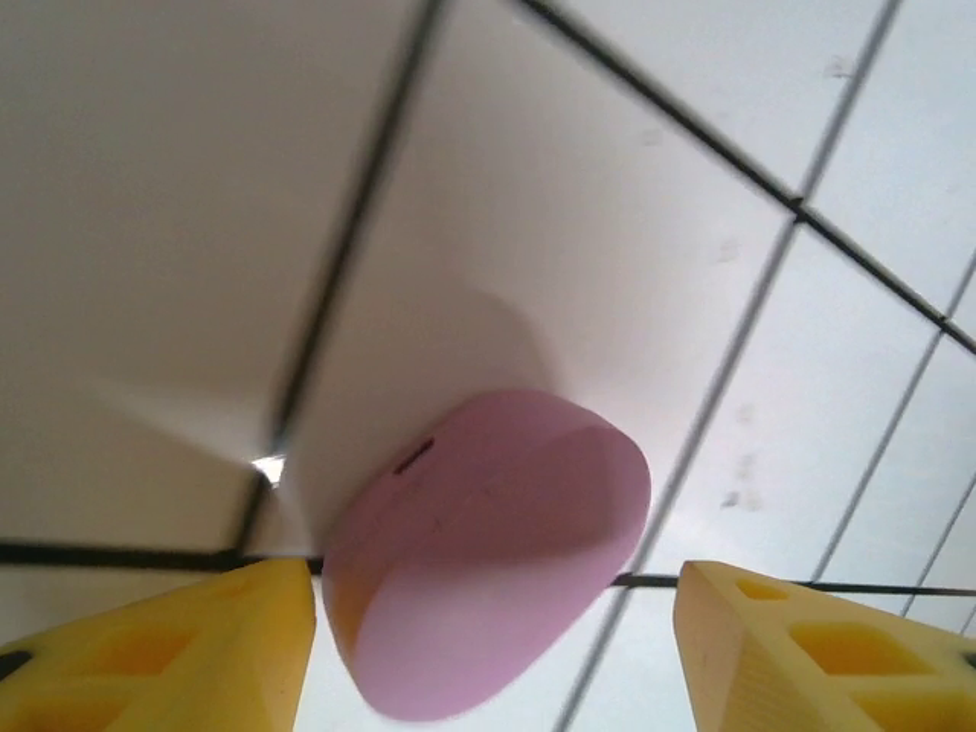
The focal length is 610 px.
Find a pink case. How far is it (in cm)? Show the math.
Pixel: (488, 566)
Opposite edges: (351, 673), (604, 420)
Apparent size = sqrt((604 - 351)^2 + (673 - 420)^2) = 358 px
Actual size ≈ 5.3 cm
Depth = focal length * actual size / apparent size = 610 * 5.3 / 358 = 9.0 cm
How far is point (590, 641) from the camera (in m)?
0.155
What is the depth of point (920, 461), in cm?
22.5
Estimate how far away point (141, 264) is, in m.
0.078
